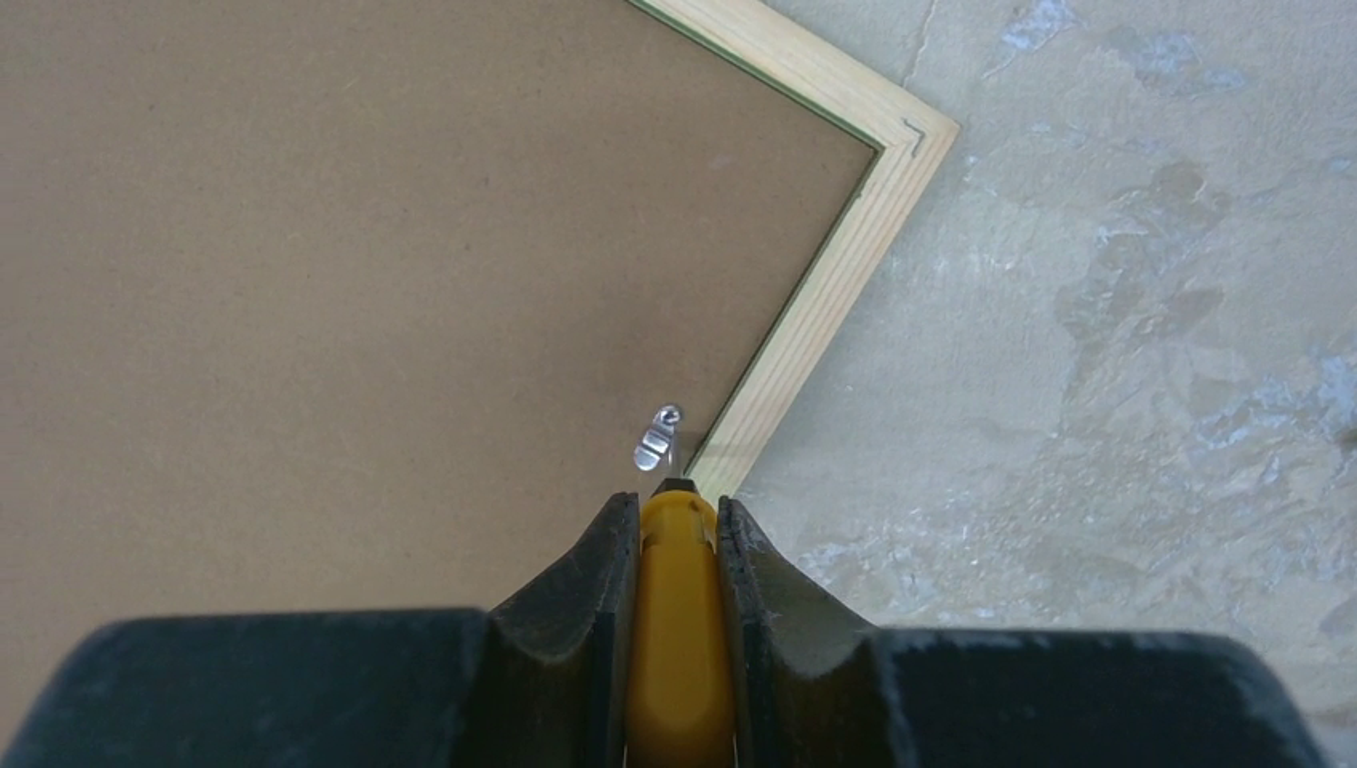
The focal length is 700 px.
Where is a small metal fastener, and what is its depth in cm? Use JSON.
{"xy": [656, 447], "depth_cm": 21.8}
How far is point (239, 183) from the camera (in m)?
0.209
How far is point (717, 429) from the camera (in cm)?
21.4
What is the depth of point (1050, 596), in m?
0.231
